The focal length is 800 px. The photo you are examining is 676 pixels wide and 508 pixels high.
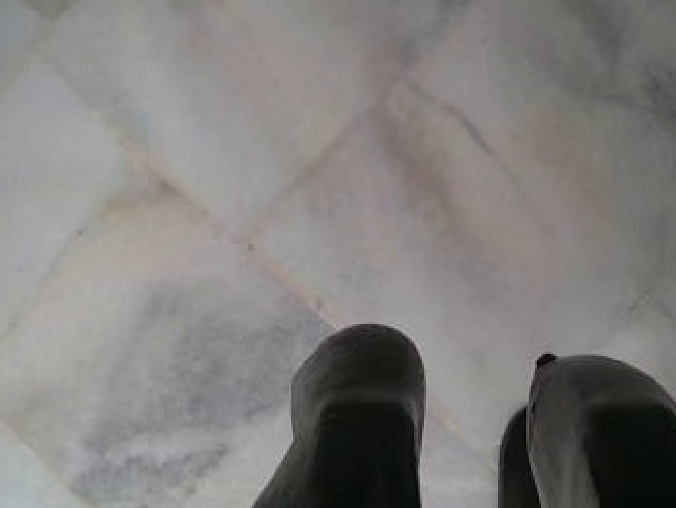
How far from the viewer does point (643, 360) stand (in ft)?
2.098

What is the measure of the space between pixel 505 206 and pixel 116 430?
388mm

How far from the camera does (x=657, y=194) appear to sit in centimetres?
65.9

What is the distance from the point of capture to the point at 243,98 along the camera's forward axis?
0.730 metres

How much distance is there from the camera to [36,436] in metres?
0.709

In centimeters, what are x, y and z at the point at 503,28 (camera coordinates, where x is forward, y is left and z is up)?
(70.6, -14.8, 20.1)

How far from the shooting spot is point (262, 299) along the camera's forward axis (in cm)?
69.7

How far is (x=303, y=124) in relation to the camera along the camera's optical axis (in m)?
0.718

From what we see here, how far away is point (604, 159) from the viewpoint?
67.2cm

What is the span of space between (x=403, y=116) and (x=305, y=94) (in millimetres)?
90

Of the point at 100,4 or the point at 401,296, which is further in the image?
the point at 100,4

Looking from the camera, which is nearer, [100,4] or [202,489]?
[202,489]

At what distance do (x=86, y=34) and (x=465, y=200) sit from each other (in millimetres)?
384

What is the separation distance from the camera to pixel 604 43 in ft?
2.260

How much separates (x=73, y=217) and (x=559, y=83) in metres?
0.449

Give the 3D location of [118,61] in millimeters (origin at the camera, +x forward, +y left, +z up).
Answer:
(755, 200, 176)

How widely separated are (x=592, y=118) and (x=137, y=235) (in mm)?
414

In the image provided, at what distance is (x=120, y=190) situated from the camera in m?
0.733

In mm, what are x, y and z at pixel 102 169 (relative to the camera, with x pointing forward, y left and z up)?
(739, 210, 76)

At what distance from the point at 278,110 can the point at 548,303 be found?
0.962ft
